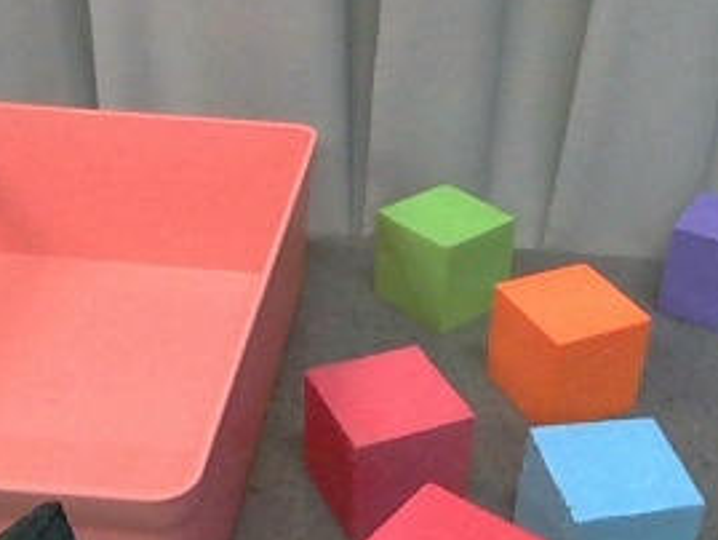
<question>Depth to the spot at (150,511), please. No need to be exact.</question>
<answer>About 365 millimeters.</answer>
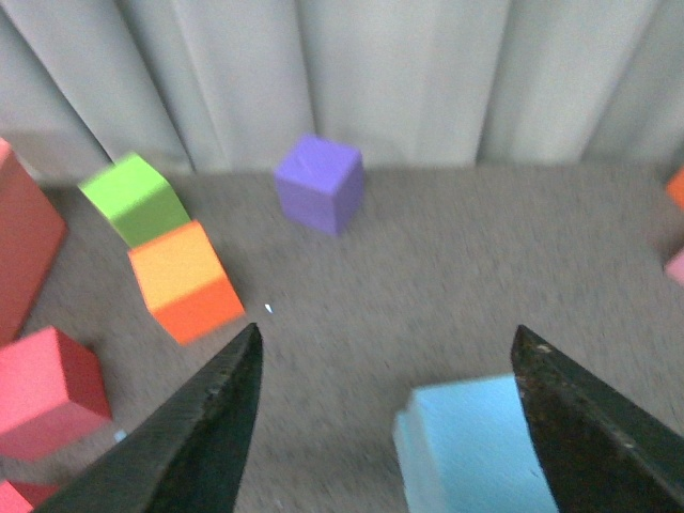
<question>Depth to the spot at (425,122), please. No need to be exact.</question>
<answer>About 404 millimeters.</answer>
